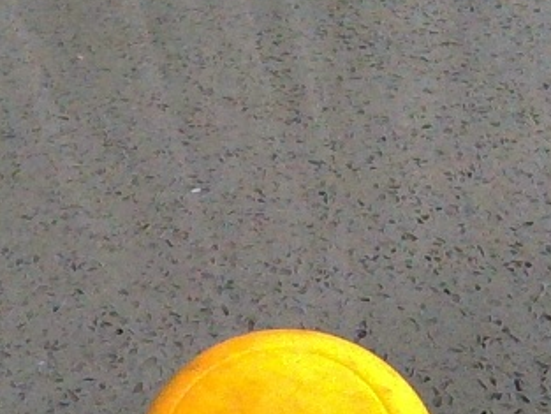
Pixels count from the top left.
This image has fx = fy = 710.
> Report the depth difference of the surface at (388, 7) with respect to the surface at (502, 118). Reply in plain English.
Relative to the camera, the surface at (388, 7) is deeper than the surface at (502, 118) by 6.0 cm.
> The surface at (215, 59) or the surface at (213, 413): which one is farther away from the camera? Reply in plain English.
Of the surface at (215, 59) and the surface at (213, 413), the one sitting further away is the surface at (215, 59).
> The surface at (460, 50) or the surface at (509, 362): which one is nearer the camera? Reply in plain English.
Depth-wise, of the surface at (460, 50) and the surface at (509, 362), the nearer is the surface at (509, 362).
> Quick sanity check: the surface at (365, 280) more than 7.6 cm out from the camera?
Yes
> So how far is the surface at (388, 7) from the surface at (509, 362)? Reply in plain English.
The 3D distance between the surface at (388, 7) and the surface at (509, 362) comes to 17.2 cm.
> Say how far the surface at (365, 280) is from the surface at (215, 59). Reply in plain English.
The distance from the surface at (365, 280) to the surface at (215, 59) is 13.4 cm.
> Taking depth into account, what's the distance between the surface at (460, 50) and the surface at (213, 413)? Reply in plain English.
The distance separating the surface at (460, 50) and the surface at (213, 413) is roughly 21.2 cm.
